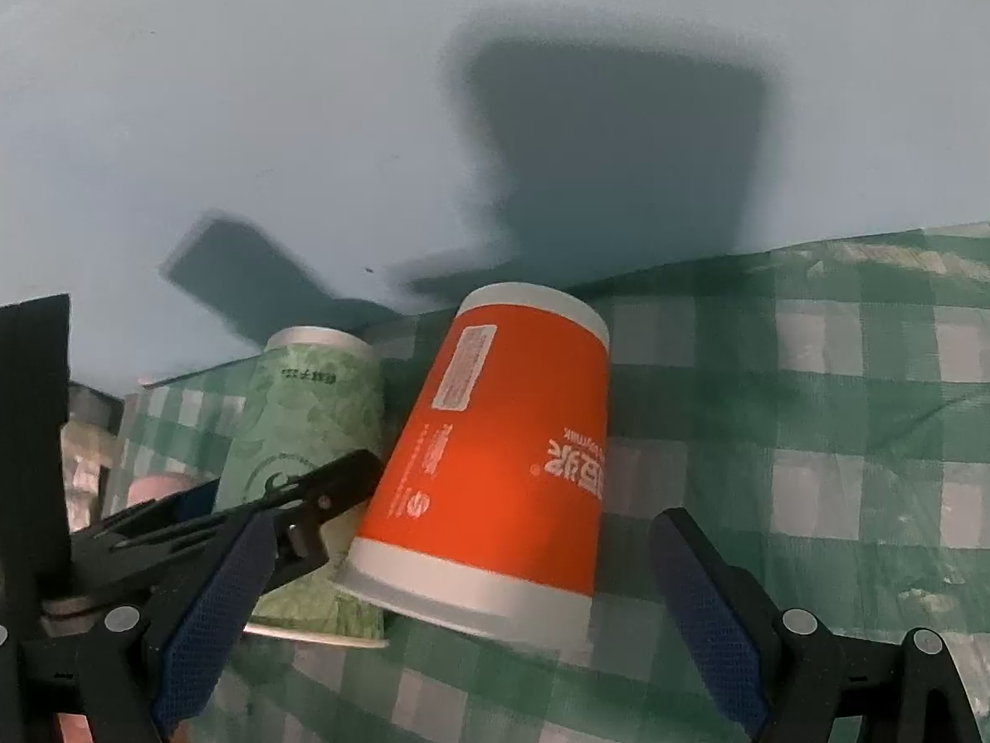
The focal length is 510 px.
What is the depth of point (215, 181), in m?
0.169
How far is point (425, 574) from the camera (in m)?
0.120
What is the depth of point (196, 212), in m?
0.189
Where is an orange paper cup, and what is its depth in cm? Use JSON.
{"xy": [479, 527], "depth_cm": 12.7}
